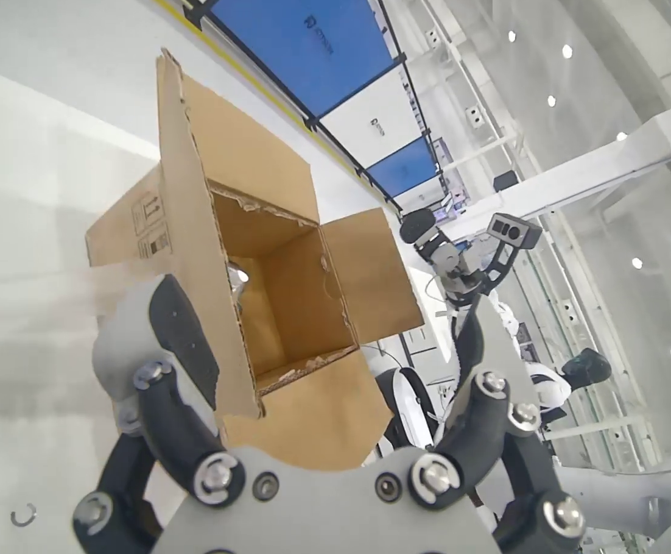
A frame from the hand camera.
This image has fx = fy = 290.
What is the Euclidean distance between the spot at (497, 136) and the spot at (326, 209) in feet?
=> 22.7 ft
What is the Euclidean distance between the spot at (154, 140) and the spot at (108, 230) in feet?
=> 4.0 ft
What is the Euclidean distance between the spot at (293, 269) and the spot at (608, 231) in feet?
=> 30.9 ft
From this vantage point, how far off is the spot at (608, 231) in feet?
=> 22.8 ft
Who's closer to the camera, the spot at (497, 136) or the spot at (326, 209)?
=> the spot at (326, 209)
what depth is the spot at (108, 230) at
In feet, please.
=> 1.0 ft
